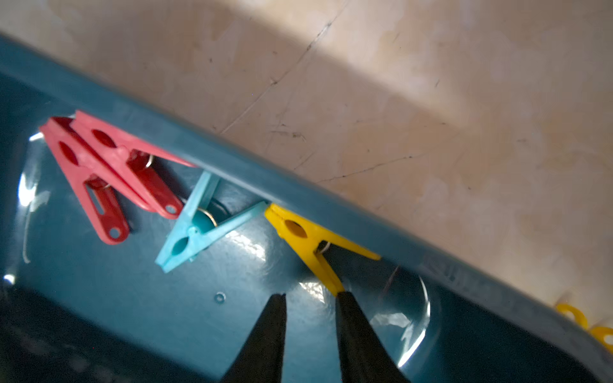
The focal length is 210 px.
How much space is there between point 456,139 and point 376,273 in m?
0.073

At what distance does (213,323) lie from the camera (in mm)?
119

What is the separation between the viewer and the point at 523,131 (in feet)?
0.335

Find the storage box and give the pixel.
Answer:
(331, 205)

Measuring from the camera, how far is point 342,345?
8.6 centimetres

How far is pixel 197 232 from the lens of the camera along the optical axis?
0.100 meters

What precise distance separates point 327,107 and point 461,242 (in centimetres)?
9.4

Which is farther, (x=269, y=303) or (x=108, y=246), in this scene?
(x=108, y=246)

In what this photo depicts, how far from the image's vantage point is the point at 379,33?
0.097 m

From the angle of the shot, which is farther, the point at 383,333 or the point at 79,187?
the point at 383,333

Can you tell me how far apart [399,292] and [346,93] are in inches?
3.90

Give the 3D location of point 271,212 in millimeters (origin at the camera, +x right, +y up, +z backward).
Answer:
(-16, -10, -98)

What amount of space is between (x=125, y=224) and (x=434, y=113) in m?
0.160

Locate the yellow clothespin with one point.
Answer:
(312,242)

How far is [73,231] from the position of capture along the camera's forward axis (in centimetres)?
11.0

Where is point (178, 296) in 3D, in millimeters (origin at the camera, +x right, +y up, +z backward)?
(-70, -55, -117)

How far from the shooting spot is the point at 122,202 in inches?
4.23

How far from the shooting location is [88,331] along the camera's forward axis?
0.120 m
